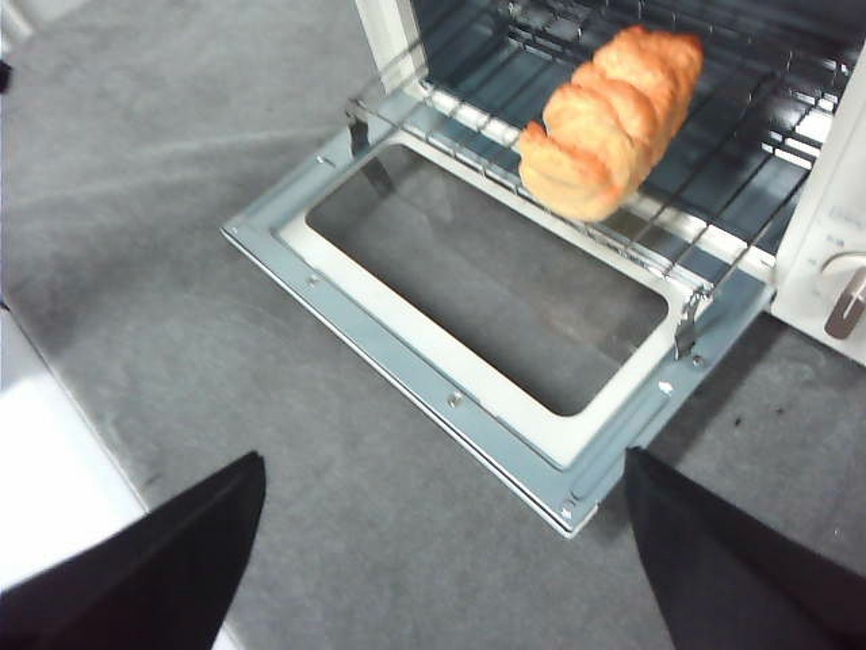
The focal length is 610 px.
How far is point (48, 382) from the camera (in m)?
0.427
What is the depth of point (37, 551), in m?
0.360
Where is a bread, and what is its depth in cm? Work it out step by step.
Position in the image: (612, 121)
Edge pixels: (544, 202), (680, 35)
Apparent size = √((680 − 544)² + (202 − 35)²) = 215 px
Physical size ≈ 10.8 cm
Depth = focal length × physical size / apparent size = 610 × 10.8 / 215 = 30.6 cm
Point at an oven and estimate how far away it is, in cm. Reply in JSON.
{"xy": [551, 337], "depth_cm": 37.2}
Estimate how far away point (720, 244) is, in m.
0.310
